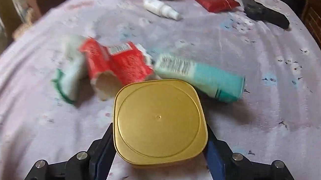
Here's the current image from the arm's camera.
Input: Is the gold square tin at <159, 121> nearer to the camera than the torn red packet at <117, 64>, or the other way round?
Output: The gold square tin is nearer.
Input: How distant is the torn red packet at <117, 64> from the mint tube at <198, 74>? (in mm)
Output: The distance is about 93 millimetres.
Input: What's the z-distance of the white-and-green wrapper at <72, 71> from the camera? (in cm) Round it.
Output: Estimated at 15 centimetres.
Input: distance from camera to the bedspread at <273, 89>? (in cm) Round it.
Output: 15 centimetres or so.
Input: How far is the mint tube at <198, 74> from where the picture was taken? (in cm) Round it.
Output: About 11 centimetres.
